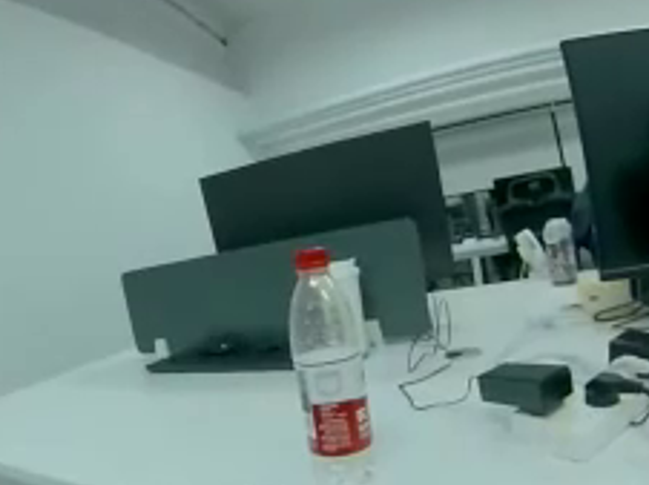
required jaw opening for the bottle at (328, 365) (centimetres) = 7
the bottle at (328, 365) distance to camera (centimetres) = 38
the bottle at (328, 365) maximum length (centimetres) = 20
